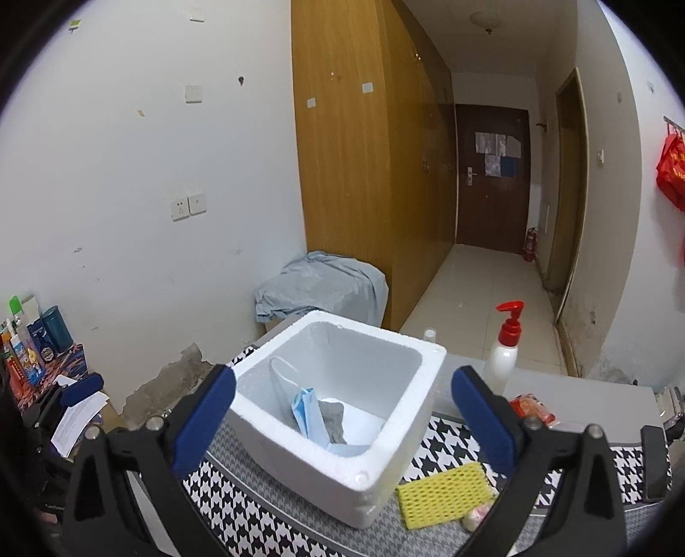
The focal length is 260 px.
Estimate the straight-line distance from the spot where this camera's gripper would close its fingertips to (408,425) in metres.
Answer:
0.09

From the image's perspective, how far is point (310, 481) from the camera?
175 millimetres

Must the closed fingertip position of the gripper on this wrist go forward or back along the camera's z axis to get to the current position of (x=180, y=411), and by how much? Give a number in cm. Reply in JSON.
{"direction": "back", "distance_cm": 5.8}

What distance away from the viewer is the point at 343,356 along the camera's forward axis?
1.057ft

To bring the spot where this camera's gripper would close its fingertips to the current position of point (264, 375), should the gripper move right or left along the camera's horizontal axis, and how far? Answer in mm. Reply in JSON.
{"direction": "left", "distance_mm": 85}

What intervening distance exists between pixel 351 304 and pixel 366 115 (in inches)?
38.31

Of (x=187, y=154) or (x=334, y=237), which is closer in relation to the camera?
(x=187, y=154)

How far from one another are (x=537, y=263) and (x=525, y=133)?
1.73 meters

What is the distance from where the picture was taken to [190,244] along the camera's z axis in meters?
1.00

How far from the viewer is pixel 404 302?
69.63 inches

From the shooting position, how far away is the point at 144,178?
28.85 inches

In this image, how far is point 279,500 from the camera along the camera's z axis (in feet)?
0.80

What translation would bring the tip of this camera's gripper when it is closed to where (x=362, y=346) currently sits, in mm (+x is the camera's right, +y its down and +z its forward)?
(21, 28, 170)

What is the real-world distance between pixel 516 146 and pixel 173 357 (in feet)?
13.27

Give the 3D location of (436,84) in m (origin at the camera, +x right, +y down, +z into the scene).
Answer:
(0.885, -1.972, 1.798)

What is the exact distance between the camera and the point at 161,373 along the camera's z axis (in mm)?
941

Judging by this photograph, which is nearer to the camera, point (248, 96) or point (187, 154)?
point (187, 154)

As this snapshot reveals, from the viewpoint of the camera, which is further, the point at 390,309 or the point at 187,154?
the point at 390,309

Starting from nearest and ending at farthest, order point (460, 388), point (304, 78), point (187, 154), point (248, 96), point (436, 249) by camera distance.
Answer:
point (460, 388)
point (187, 154)
point (248, 96)
point (304, 78)
point (436, 249)

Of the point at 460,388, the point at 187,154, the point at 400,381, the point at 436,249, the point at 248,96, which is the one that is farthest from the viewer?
the point at 436,249

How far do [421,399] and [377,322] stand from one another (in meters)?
1.27

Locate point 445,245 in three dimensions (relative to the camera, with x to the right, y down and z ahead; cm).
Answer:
(118.1, -53.2, 283.7)

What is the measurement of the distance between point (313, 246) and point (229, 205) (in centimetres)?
66.8

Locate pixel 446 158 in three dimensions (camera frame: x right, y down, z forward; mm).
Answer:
(1112, -1432, 2408)

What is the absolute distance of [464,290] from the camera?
2266mm

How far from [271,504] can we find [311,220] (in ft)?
5.04

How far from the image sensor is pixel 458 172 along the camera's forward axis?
10.160 ft
